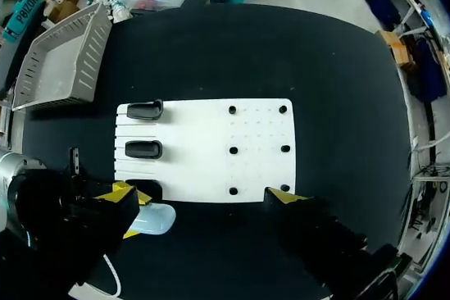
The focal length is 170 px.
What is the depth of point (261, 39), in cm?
28.5
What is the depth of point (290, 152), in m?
0.241
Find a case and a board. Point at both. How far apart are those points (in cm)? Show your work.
Case: at (152, 219), depth ≈ 13.5 cm
Board: at (206, 150), depth ≈ 25.8 cm
Gap across the image ≈ 7.0 cm
Depth gap = 25.8 - 13.5 = 12.3 cm
Straight-line distance = sqrt(gap across the image^2 + depth gap^2) = sqrt(7.0^2 + 12.3^2) = 14.2 cm
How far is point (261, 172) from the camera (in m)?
0.242
